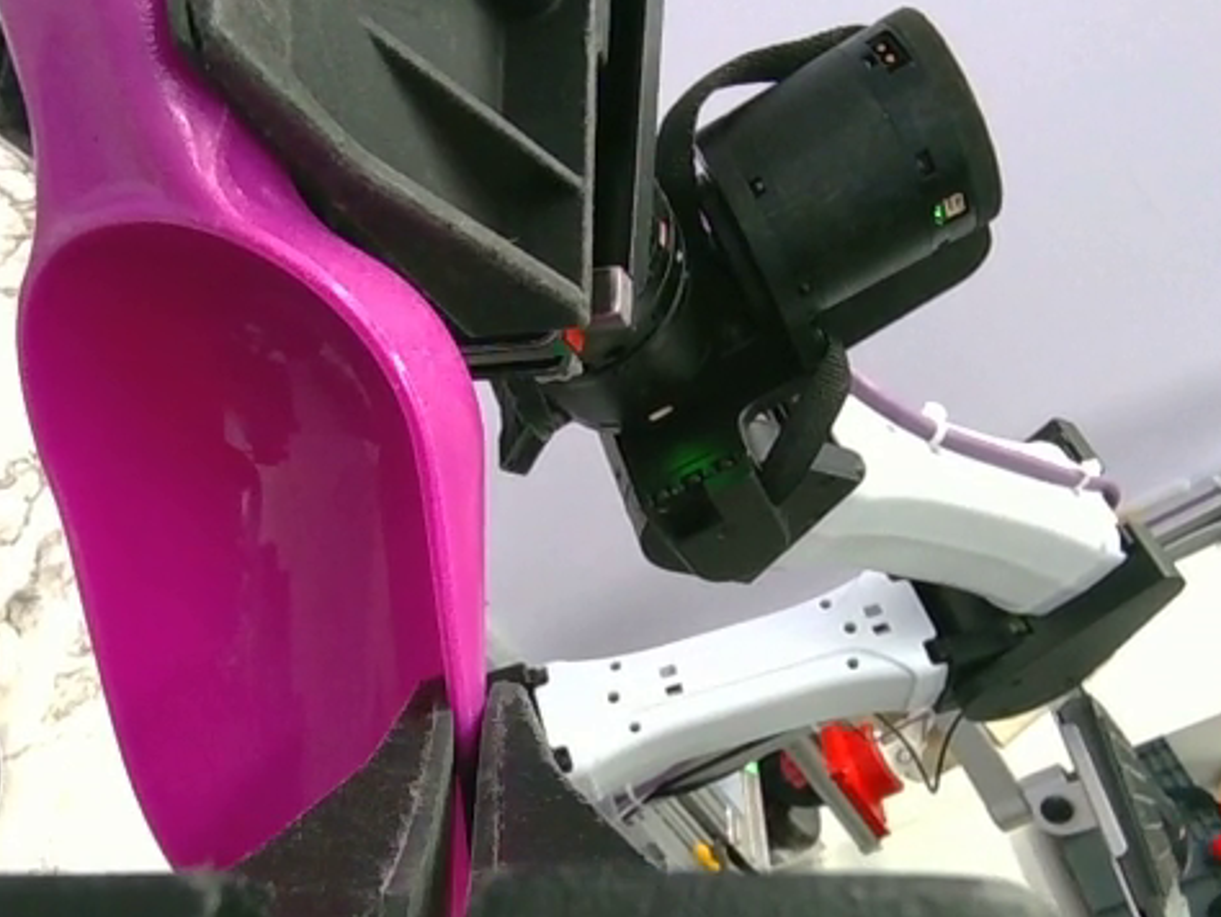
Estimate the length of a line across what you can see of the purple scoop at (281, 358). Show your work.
Physical size ≈ 5.6 cm
Edge pixels: (32, 427), (434, 317)
Size in pixels = √((434 - 32)² + (427 - 317)²) = 417 px
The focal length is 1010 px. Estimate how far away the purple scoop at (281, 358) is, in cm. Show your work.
Depth = focal length × physical size / size in pixels = 1010 × 5.6 / 417 = 13.6 cm
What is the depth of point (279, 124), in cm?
11.4
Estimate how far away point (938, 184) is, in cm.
23.2
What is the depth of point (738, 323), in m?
0.275
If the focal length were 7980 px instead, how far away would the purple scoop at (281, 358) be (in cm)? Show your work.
Depth = focal length × physical size / size in pixels = 7980 × 5.6 / 417 = 107.2 cm
